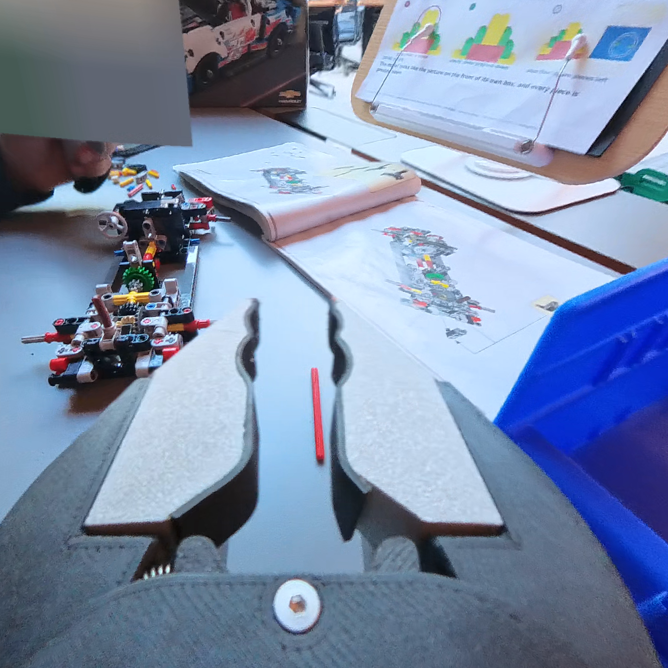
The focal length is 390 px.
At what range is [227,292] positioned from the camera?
306mm

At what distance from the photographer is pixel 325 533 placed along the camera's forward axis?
17.1 cm

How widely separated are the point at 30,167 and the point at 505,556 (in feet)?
1.61

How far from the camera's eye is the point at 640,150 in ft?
1.06

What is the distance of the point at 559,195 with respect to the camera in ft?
1.50

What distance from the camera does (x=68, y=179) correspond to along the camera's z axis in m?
0.38

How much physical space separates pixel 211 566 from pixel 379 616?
25mm

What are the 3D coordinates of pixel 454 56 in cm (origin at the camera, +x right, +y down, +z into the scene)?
(12.0, -28.5, 41.8)

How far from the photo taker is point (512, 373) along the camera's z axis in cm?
24.7

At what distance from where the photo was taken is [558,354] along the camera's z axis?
0.479 ft

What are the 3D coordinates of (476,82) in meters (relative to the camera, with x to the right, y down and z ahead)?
(0.136, -0.245, 0.400)

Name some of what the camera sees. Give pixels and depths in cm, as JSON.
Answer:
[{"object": "document stand", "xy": [533, 3], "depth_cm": 37.3}, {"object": "set box", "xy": [240, 13], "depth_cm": 69.8}, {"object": "open instruction booklet", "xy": [334, 187], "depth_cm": 40.5}, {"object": "thin red axle rod", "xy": [317, 415], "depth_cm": 21.5}, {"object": "partly built brick chassis", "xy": [129, 302], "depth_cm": 25.1}, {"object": "blue bin", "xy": [643, 378], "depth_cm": 20.4}]

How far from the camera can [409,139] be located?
63.5 cm

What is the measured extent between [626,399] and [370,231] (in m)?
0.24

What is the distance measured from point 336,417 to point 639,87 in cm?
38.9
